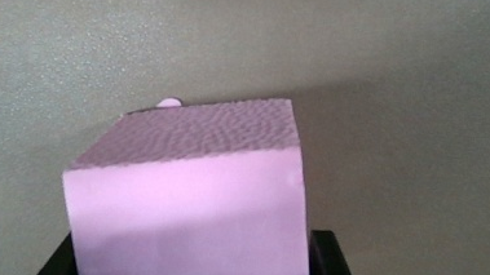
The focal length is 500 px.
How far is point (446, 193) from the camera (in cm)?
18.2
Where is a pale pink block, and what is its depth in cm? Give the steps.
Pixel: (185, 200)
Edges: (76, 256), (306, 237)
Size in pixels = √((306 - 76)² + (256 - 237)²) = 231 px
Actual size ≈ 5.8 cm
Distance from the camera = focal length · actual size / size in pixels = 500 · 5.8 / 231 = 12.6 cm
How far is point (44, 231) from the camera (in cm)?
19.2
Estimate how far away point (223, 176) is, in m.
0.121
